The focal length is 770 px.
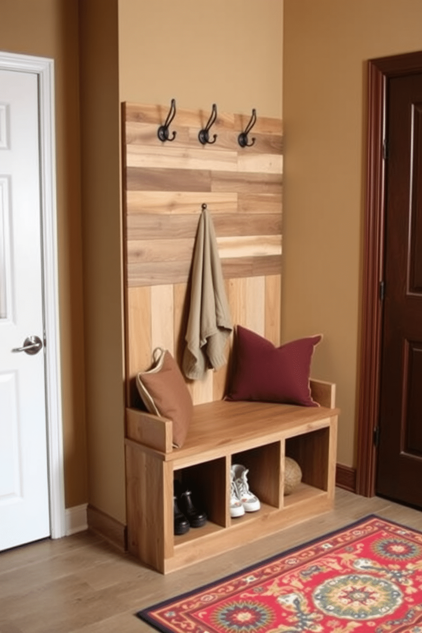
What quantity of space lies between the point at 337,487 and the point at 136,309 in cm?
152

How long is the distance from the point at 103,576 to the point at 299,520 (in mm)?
994

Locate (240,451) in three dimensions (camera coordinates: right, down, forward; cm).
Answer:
(13, 60, 342)

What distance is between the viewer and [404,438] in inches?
148

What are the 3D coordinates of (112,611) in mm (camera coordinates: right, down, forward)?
(-362, 1080, 2824)

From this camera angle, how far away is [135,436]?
3.26m

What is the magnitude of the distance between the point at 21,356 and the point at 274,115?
1788mm

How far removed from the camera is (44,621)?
2.76 metres

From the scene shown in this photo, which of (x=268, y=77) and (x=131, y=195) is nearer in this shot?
(x=131, y=195)

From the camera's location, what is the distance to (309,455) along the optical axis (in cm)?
382

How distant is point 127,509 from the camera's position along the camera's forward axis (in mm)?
3318

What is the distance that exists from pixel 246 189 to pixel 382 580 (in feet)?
6.23

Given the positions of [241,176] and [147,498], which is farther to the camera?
[241,176]

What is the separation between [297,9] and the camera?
12.9ft

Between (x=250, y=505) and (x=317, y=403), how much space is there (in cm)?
61

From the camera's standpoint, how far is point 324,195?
12.8 ft

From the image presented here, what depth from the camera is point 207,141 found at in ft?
11.6

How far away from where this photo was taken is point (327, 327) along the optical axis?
3979 mm

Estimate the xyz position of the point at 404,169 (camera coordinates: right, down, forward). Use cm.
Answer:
(90, -68, 360)

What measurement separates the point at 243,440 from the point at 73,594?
0.91 metres
